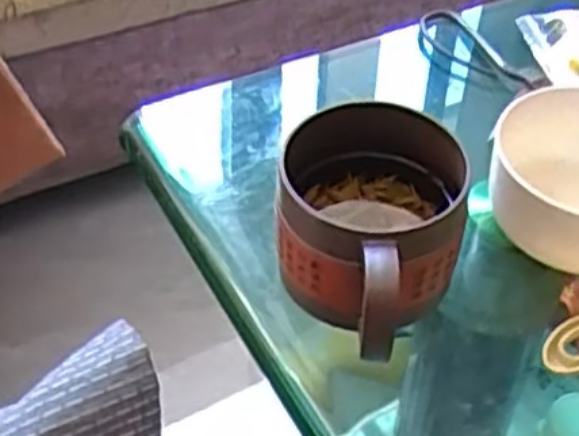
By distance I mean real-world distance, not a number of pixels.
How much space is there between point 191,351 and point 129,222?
173 millimetres

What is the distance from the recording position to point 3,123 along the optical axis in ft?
2.404

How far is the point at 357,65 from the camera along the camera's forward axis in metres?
0.657

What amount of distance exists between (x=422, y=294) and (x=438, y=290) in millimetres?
12

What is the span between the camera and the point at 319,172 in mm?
484

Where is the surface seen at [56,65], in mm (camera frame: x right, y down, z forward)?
(-235, -154, 919)

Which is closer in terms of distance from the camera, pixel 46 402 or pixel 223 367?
pixel 46 402

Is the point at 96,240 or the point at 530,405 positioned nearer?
the point at 530,405

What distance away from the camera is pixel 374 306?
1.301ft

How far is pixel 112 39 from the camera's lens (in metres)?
0.945

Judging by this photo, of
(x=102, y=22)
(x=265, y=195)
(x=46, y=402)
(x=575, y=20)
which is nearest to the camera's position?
(x=46, y=402)

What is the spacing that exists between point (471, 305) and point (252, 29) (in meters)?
0.590

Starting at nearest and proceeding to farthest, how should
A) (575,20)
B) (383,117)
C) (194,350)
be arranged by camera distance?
1. (383,117)
2. (575,20)
3. (194,350)

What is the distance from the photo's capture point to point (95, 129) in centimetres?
106.2

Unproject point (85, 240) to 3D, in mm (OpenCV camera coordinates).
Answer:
(-238, 26, 1064)

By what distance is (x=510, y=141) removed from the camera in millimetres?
532

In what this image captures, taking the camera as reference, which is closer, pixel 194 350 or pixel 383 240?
pixel 383 240

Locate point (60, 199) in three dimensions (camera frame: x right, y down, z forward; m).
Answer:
(-0.268, -0.022, 1.069)

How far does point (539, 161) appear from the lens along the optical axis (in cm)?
53.6

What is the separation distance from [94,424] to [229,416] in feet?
1.882

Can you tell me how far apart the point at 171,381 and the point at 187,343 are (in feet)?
0.180

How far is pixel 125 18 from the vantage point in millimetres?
935

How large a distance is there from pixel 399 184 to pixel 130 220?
2.104ft
